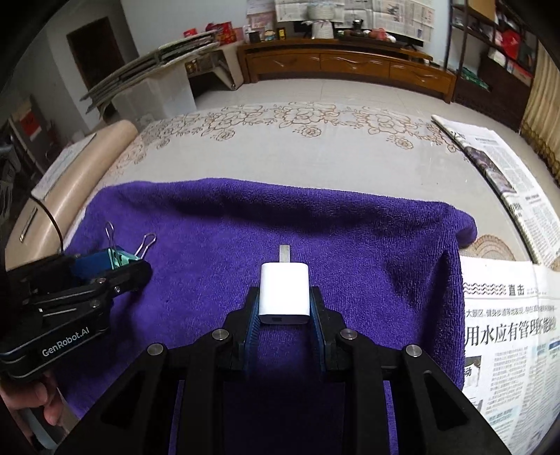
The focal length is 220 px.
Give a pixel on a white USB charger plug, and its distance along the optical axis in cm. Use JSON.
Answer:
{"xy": [284, 293], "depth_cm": 10.5}

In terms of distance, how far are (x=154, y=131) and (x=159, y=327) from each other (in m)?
0.361

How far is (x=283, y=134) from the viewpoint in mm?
235

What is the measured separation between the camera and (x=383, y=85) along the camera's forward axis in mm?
1289

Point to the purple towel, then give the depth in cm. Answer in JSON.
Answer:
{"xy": [280, 228], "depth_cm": 15.1}

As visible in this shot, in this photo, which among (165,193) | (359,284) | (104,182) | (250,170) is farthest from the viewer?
(104,182)

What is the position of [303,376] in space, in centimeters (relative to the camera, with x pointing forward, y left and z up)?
(10.2, -1.1, -7.6)

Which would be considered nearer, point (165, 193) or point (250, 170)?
point (165, 193)

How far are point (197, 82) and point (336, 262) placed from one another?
225.0cm

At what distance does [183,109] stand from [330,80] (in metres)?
1.148

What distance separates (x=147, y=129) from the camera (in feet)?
1.093

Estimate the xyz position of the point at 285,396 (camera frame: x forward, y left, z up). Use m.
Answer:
(0.097, -0.001, -0.087)

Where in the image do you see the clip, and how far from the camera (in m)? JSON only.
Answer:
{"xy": [121, 257], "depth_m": 0.136}

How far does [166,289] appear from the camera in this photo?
14.0 centimetres

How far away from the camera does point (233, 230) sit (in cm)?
15.9

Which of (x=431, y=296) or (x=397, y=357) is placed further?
(x=431, y=296)

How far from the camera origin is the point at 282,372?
105 millimetres

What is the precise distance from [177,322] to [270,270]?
0.256ft

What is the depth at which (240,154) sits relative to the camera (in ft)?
0.729

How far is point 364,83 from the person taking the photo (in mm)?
1311
